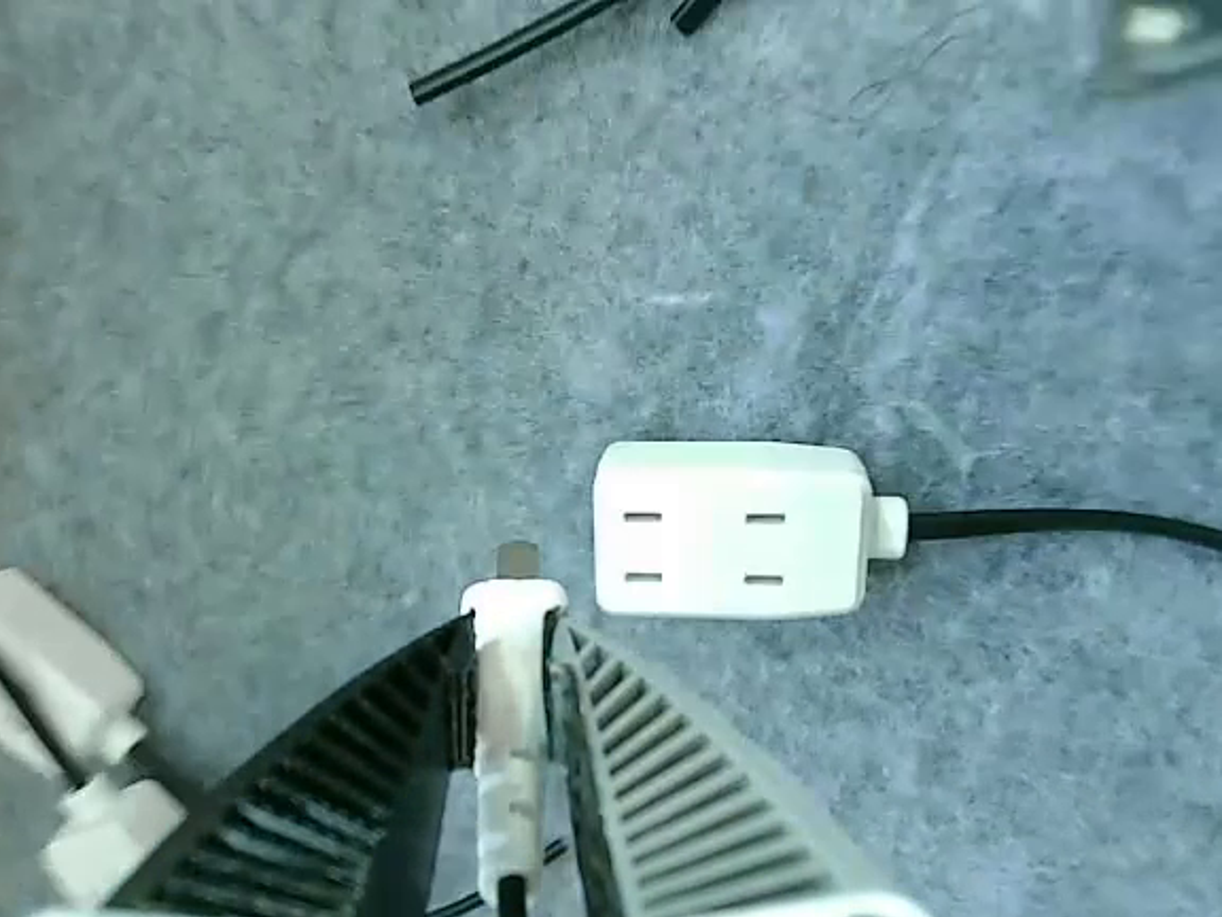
Query: Is the white double-socket outlet block small enough across to fit a 7 cm opening?
Result: yes
Query: Pick the farther one: the white two-prong plug or the white double-socket outlet block.
Result: the white double-socket outlet block
Query: Whats the length of the white double-socket outlet block
A rough figure will do.
Result: 6 cm
